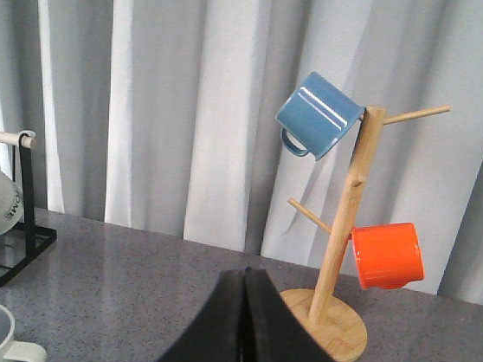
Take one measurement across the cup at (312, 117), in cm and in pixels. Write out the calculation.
Physical size ≈ 6.7 cm
Endpoints: (288, 98), (339, 140)
Size in pixels = √((339 − 288)² + (140 − 98)²) = 66 px
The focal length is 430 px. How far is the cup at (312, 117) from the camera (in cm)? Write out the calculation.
Distance = focal length × physical size / size in pixels = 430 × 6.7 / 66 = 43.7 cm
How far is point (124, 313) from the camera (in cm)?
52.8
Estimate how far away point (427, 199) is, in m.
0.60
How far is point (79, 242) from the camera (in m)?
0.65
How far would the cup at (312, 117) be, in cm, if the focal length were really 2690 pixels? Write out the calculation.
Distance = focal length × physical size / size in pixels = 2690 × 6.7 / 66 = 273.1 cm
